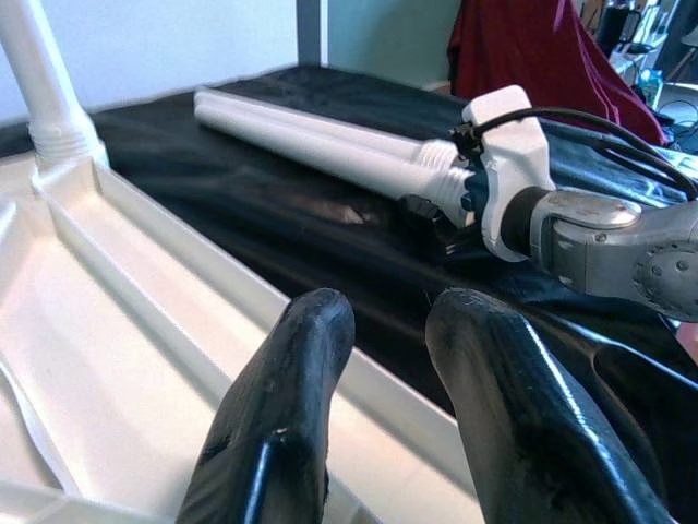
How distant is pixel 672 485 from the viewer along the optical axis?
0.668 feet

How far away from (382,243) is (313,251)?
0.161 feet

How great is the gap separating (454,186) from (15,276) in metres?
0.295

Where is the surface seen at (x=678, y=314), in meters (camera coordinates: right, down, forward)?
(0.162, 0.026, 0.218)

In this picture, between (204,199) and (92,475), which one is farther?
(204,199)

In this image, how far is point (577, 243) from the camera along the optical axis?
9.39 inches

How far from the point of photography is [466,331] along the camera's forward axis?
0.266 ft

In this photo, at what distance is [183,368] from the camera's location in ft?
0.718

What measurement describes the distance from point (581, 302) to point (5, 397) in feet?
1.042

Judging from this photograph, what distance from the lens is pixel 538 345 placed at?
0.070m

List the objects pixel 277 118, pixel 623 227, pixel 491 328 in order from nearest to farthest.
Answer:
pixel 491 328
pixel 623 227
pixel 277 118

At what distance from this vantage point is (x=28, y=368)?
21.7cm

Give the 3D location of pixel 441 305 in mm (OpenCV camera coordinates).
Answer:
(19, 9, 95)

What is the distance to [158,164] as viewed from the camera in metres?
0.410

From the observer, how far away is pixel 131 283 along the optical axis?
26.1 centimetres

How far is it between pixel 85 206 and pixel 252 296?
0.183m

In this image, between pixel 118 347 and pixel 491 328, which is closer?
pixel 491 328

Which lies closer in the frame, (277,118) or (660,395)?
(660,395)

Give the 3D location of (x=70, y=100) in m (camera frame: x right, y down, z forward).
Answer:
(-0.231, -0.132, 0.356)

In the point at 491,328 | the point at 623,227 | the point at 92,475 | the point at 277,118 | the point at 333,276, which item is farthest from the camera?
the point at 277,118

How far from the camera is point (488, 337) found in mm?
73

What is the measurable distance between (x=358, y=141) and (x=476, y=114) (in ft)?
0.491

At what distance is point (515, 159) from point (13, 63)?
1.238 ft
